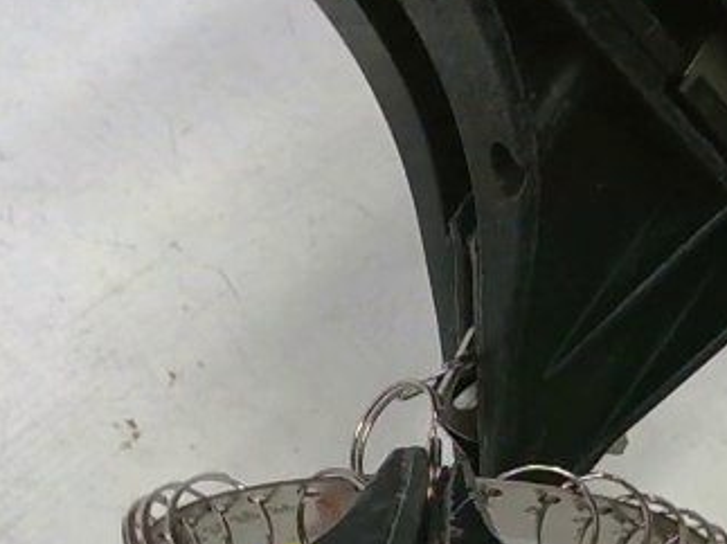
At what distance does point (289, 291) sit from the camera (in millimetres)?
367

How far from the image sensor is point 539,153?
14.2cm

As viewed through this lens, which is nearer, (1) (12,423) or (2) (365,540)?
(2) (365,540)

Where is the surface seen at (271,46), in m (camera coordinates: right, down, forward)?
(-0.042, -0.104, 0.433)

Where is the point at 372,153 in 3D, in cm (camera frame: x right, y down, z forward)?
(0.5, -5.2, 40.9)

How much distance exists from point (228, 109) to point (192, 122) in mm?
17

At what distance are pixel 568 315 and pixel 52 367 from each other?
0.236 metres

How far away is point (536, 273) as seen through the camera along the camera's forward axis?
0.498ft

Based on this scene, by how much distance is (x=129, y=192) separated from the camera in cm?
38.2

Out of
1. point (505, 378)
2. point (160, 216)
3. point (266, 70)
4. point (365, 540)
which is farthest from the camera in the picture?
point (266, 70)

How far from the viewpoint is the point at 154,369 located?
1.123 ft

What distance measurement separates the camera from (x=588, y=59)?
138 millimetres

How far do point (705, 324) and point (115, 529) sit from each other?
22.4 centimetres

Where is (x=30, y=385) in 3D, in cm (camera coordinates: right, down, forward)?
(-12.1, 4.2, 33.4)

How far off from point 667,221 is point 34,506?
245 millimetres

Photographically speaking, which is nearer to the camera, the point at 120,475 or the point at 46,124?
the point at 120,475

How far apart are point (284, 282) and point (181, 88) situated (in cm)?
10.7

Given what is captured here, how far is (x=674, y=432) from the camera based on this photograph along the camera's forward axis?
35.5 centimetres

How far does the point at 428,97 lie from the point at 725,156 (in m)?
0.053

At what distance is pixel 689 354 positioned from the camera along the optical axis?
167 millimetres

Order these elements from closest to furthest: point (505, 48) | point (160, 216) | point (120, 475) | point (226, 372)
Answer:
point (505, 48)
point (120, 475)
point (226, 372)
point (160, 216)

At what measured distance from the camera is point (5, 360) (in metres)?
0.338

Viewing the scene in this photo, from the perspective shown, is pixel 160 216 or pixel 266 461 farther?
pixel 160 216
